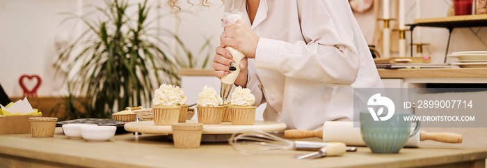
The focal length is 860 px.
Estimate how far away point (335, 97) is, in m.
2.158
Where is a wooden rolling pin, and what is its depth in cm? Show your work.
Position in the image: (421, 135)
Edge pixels: (284, 134), (462, 138)
Size in the image = sqrt((462 - 284)**2 + (138 - 134)**2) = 178 px
Physical size ~ 37.1 cm
Distance = focal length * physical size / size in the image = 860 * 37.1 / 178 = 179.2 cm
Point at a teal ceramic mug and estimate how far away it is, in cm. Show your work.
Position in the image: (386, 132)
Edge pixels: (361, 132), (419, 129)
Size in the image = sqrt((419 - 361)**2 + (132 - 129)**2) = 58 px
Physical size ~ 11.4 cm
Distance = focal length * physical size / size in the image = 860 * 11.4 / 58 = 169.0 cm
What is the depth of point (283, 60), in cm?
202.8
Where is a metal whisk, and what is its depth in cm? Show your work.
Position in the image: (271, 144)
Edge pixels: (228, 141), (355, 148)
Size in the image = sqrt((355 - 228)**2 + (148 - 141)**2) = 127 px
Physical size ~ 26.8 cm
Distance = focal length * physical size / size in the image = 860 * 26.8 / 127 = 181.5 cm
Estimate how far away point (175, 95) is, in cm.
197.6
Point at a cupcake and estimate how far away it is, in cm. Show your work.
Position in the image: (165, 105)
Edge pixels: (165, 125), (166, 84)
Size in the image = sqrt((166 - 165)**2 + (125 - 84)**2) = 41 px
Physical size ~ 9.1 cm
Distance = focal length * physical size / size in the image = 860 * 9.1 / 41 = 190.9 cm
